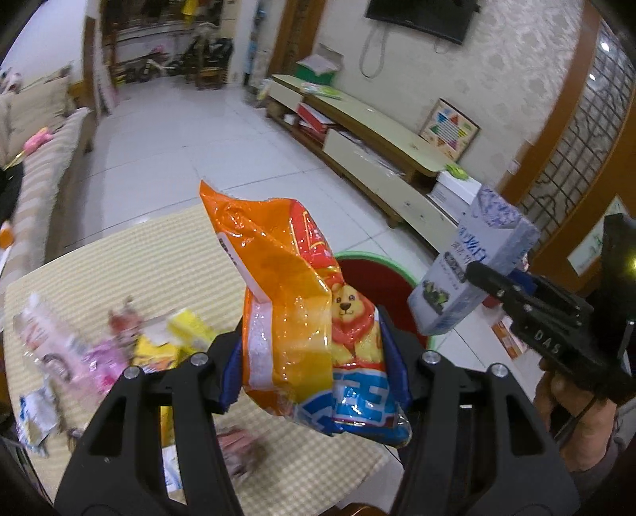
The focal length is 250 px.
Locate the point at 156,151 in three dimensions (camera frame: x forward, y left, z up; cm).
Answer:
(127.7, 107.2, 65.5)

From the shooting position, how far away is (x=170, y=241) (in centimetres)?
36.6

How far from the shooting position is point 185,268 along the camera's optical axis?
34.3 cm

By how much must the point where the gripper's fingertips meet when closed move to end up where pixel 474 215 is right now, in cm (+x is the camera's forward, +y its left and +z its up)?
(4.3, -13.3, 6.3)

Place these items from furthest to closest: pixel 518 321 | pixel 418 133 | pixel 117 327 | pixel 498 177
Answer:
pixel 418 133, pixel 498 177, pixel 117 327, pixel 518 321

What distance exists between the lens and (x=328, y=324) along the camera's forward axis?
0.087m

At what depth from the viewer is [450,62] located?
3.091ft

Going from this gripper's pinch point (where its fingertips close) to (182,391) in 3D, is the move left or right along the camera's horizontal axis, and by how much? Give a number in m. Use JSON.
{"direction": "left", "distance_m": 0.040}

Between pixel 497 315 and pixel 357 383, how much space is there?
4.652 ft

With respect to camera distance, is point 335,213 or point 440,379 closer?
point 440,379

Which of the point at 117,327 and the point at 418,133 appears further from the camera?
the point at 418,133

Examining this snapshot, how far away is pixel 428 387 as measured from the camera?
0.063 m

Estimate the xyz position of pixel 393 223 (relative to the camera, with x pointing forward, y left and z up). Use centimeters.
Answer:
(126.2, -40.8, 13.7)

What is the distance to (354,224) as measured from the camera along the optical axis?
122.5 centimetres

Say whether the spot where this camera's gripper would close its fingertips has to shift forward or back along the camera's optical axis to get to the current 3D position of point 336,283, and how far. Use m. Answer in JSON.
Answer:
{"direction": "back", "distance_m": 0.022}

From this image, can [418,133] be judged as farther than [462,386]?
Yes

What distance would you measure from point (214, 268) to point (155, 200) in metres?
0.951

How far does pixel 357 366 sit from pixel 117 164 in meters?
1.756

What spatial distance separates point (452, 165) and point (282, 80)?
1380mm

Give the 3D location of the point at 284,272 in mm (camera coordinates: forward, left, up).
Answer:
(97, 13, -9)

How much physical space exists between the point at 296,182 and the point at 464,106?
1.090 m

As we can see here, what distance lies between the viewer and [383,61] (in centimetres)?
126.1

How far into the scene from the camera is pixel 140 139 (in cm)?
134.2

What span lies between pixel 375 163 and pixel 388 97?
618mm

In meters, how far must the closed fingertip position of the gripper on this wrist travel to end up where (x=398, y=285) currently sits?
0.327

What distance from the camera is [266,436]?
0.728ft

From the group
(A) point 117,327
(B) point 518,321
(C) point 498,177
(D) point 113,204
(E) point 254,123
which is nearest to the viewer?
(B) point 518,321
